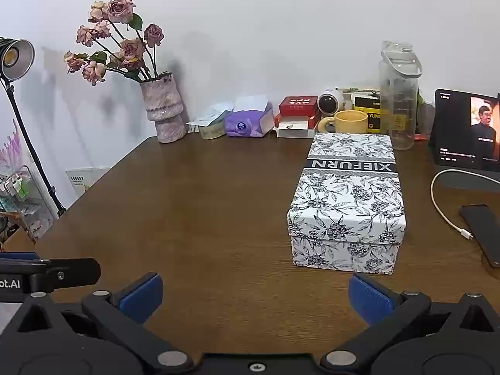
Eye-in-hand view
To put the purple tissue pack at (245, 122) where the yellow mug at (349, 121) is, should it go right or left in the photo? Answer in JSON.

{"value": "right"}

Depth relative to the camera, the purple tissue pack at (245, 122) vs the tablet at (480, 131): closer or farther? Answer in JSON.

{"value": "farther"}

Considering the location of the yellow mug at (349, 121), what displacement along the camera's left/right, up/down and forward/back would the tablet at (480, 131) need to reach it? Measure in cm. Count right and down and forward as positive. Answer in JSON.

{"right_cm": -30.4, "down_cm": -3.0, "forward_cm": 13.4}

